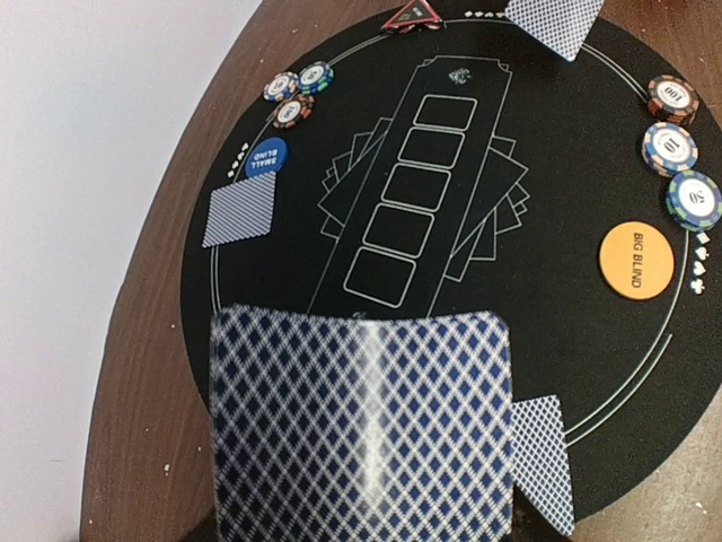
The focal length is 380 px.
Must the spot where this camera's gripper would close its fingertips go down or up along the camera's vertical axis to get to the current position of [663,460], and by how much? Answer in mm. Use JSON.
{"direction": "down", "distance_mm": 47}

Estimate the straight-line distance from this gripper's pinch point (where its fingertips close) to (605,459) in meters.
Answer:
0.16

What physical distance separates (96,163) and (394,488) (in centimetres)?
47.8

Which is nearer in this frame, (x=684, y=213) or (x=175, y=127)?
(x=684, y=213)

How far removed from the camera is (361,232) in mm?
274

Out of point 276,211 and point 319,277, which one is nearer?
point 319,277

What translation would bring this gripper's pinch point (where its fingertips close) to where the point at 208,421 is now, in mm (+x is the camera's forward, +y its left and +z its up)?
(194, 139, -65)

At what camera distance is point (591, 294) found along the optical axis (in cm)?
19.8

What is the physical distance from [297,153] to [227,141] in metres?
0.12

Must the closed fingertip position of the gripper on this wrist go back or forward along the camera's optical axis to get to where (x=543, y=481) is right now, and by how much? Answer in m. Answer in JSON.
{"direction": "forward", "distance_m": 0.085}

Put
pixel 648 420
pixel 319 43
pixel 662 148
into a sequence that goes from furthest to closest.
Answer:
1. pixel 319 43
2. pixel 662 148
3. pixel 648 420

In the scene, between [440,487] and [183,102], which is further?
[183,102]

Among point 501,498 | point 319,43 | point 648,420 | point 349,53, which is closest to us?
point 501,498

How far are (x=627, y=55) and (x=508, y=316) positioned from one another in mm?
242

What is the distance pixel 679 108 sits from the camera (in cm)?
18.5

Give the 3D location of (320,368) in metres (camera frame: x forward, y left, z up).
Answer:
(0.067, 0.009, -0.015)

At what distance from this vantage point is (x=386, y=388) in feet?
0.22

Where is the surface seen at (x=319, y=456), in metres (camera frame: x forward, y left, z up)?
(0.061, 0.009, -0.030)

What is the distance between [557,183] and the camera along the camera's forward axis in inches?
8.85

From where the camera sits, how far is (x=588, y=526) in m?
0.16

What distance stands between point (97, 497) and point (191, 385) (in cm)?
24.4

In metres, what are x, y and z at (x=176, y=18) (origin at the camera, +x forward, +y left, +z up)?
(0.394, 0.271, 0.367)

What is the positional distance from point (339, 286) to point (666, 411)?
228 millimetres

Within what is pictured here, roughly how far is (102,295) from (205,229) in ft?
0.60

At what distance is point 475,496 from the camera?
6.1cm

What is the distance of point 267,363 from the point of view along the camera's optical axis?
65mm

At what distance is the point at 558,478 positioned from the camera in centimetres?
17.6
